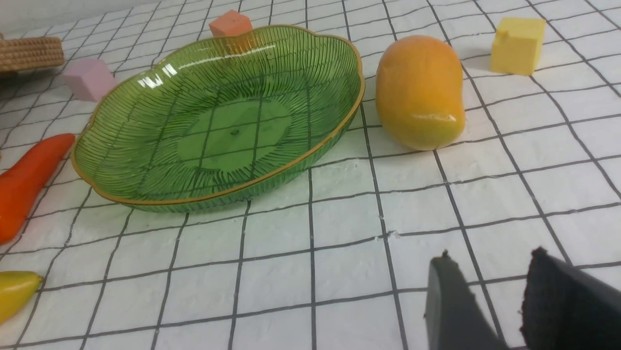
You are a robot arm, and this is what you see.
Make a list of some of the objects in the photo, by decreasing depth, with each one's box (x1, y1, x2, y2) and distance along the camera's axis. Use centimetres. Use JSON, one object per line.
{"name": "orange cube", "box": [209, 10, 253, 37], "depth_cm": 49.2}
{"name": "pink cube", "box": [63, 58, 116, 102], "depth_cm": 48.8}
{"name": "brown wicker basket", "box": [0, 33, 65, 73], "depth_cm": 47.4}
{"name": "green glass plate", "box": [71, 26, 364, 212], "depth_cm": 41.8}
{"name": "yellow cube", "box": [491, 18, 546, 76], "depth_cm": 35.9}
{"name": "yellow fruit", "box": [376, 35, 465, 151], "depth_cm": 29.6}
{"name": "yellow fruit", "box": [0, 271, 42, 324], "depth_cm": 28.7}

